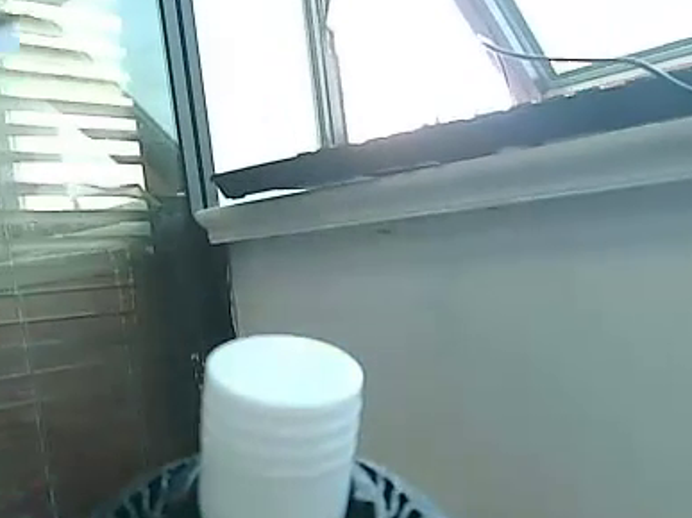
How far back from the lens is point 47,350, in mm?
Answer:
676 millimeters
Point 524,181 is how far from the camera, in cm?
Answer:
47.0 centimeters
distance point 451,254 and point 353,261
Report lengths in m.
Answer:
0.100 meters
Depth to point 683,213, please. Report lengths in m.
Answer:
0.441 meters
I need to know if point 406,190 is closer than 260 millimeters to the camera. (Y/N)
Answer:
N
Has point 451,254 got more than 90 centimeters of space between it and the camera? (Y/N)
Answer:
N
